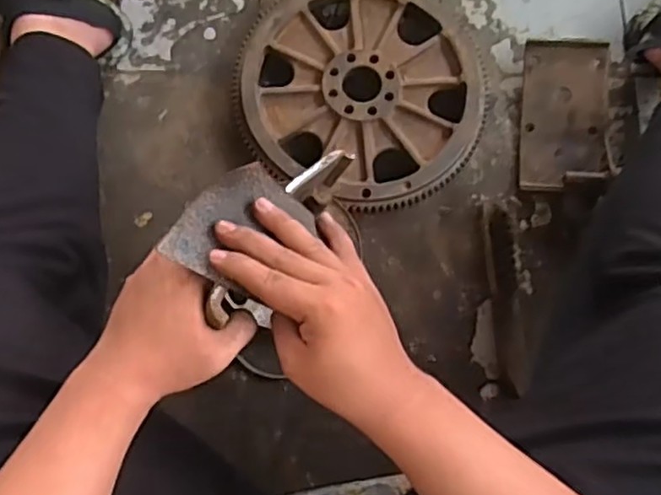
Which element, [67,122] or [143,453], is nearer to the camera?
[143,453]

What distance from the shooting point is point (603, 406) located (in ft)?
1.892

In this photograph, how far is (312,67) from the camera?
821mm

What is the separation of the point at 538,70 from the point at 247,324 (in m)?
0.573

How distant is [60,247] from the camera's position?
626mm

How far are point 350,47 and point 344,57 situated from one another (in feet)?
0.060

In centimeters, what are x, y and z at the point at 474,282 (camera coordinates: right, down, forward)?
(17.8, 4.2, 83.5)

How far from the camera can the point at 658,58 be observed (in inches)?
32.03

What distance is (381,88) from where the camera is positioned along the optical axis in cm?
81.9

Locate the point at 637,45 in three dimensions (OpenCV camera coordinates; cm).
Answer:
(38.4, -25.5, 83.2)

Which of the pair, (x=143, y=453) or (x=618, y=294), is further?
(x=618, y=294)

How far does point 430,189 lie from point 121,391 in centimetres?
48.5

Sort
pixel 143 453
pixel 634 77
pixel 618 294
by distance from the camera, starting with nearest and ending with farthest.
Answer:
pixel 143 453 → pixel 618 294 → pixel 634 77

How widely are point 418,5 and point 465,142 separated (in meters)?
0.188

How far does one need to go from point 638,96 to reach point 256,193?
61.8 centimetres

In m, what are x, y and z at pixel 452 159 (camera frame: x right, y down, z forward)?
(0.148, -0.108, 0.809)

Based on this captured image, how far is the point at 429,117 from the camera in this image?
2.699 feet

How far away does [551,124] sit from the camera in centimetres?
84.6

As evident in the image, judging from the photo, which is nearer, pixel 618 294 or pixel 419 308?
pixel 618 294

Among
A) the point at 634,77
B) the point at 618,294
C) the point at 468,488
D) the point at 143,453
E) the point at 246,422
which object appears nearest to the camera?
the point at 468,488

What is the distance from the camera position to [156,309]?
466mm

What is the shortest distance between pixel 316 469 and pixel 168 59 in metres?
0.543

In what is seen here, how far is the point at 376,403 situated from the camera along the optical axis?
17.60 inches
